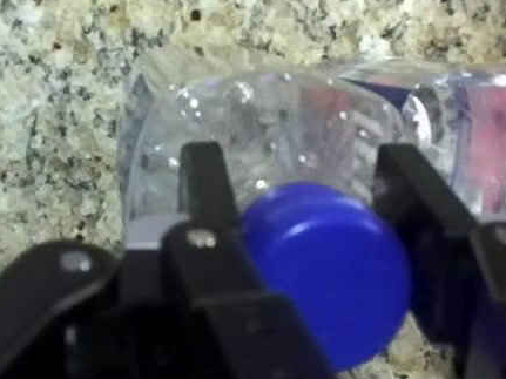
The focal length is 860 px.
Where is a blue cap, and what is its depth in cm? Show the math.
Position in the image: (328, 252)
Edges: (273, 190), (393, 336)
Span in pixels = √((393 - 273)² + (336 - 190)²) = 189 px
True span ≈ 3.2 cm
Depth = focal length · true span / span in pixels = 860 · 3.2 / 189 = 14.6 cm
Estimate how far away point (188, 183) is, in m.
0.154
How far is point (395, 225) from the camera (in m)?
0.159
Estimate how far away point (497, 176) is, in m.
0.212
